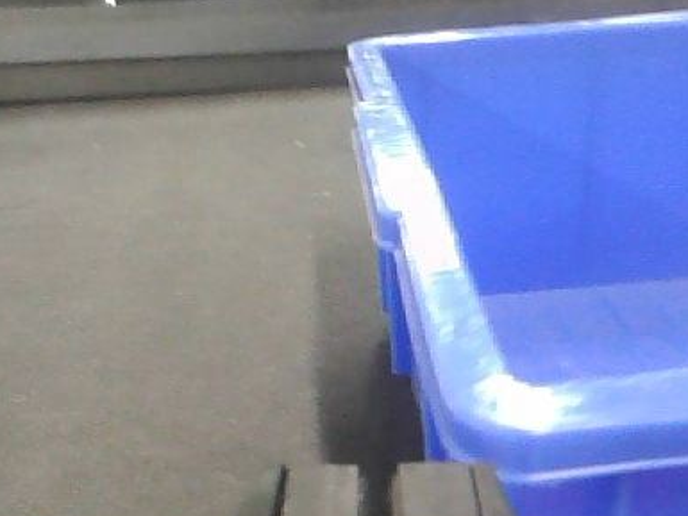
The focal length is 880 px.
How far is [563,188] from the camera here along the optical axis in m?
0.539

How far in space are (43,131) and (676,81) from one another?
64.8 cm

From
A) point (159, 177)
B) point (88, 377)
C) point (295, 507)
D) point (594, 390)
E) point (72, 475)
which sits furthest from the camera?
point (159, 177)

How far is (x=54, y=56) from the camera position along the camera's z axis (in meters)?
0.962

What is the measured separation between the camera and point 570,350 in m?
0.506

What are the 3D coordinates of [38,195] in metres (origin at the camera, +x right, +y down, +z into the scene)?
(-0.267, -0.055, 0.778)

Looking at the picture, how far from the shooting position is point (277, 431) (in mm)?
476

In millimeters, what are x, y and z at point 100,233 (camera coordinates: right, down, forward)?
(-193, -20, 706)

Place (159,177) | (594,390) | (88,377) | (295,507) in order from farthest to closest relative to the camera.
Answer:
(159,177), (88,377), (594,390), (295,507)

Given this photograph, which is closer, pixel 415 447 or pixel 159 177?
pixel 415 447

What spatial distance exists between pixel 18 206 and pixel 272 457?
16.20 inches

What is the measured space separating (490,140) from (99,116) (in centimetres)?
55.5

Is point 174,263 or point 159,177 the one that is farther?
point 159,177

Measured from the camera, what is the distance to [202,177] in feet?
2.604

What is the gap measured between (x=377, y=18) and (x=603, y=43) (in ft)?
1.667

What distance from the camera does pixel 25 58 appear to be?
96.0 centimetres

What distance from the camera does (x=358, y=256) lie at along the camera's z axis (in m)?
0.651

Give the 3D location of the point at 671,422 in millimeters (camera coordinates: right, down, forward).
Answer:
(75, 38, 200)

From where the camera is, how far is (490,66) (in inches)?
19.94

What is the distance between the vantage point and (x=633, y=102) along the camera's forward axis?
20.32 inches

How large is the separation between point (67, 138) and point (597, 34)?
58.3cm

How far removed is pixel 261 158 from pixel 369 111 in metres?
0.444
